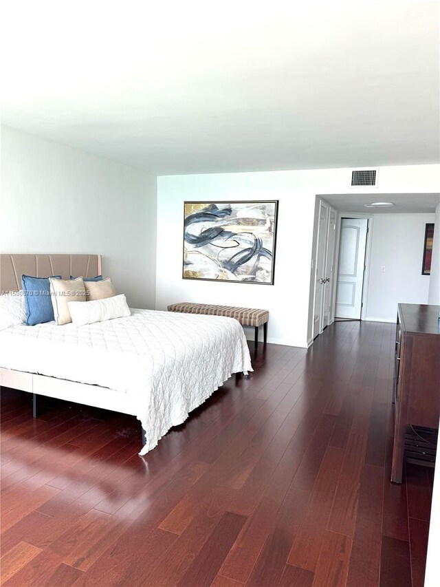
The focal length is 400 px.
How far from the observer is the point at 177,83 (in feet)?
8.84

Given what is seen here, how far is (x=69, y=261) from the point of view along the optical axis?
4645 millimetres

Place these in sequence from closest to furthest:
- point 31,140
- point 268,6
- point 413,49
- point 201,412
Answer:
point 268,6 < point 413,49 < point 201,412 < point 31,140

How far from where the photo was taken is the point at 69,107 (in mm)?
3266

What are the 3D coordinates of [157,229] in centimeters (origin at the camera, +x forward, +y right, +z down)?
(657, -103, -104)

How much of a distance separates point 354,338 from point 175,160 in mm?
3854

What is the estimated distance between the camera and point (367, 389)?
4047mm

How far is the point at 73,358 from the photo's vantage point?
298cm

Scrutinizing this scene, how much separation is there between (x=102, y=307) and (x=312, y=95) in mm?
2739

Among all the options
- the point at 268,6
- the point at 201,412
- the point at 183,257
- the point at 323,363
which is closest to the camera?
the point at 268,6

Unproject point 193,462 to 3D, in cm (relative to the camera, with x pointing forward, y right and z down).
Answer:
(258, -17, 108)

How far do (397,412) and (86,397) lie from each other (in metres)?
2.09

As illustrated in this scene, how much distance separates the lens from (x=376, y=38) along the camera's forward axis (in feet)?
6.72

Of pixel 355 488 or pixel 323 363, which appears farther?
pixel 323 363

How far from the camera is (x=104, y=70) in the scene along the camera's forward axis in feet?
8.33

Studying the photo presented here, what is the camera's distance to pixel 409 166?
16.2 ft

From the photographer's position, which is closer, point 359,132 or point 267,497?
point 267,497

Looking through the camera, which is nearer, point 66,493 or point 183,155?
point 66,493

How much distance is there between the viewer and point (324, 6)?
1.80 meters

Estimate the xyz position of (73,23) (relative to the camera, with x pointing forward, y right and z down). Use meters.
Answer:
(2.01, -0.73, -1.35)

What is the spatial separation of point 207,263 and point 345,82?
12.9 feet

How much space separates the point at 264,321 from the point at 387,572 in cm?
403

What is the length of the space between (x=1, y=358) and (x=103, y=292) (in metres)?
1.37
